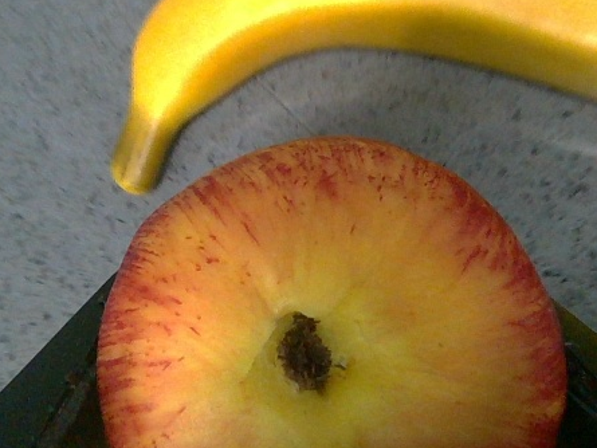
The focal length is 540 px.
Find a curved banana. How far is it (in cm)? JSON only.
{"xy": [576, 15], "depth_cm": 13.6}
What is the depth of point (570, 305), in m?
0.144
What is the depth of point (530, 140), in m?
0.160
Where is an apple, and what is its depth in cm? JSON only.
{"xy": [326, 310], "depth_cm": 6.4}
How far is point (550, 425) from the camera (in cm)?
6.2
